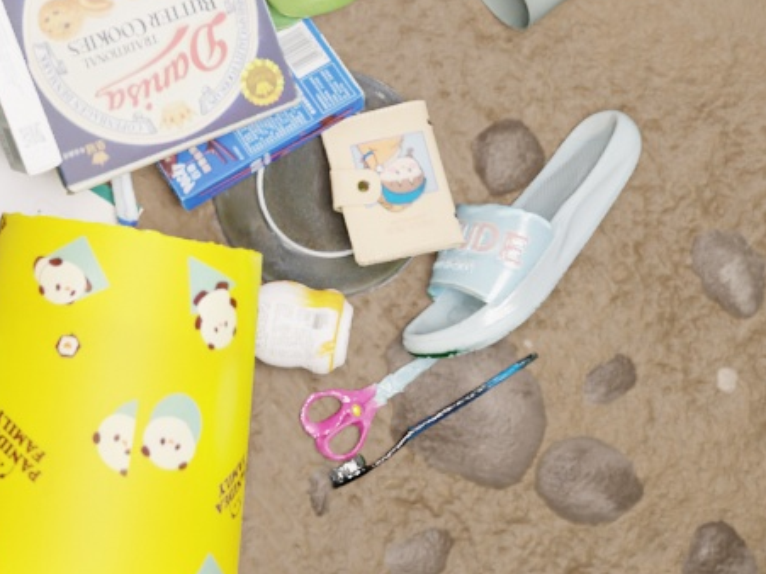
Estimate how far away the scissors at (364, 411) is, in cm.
118.6
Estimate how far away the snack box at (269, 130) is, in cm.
115.7
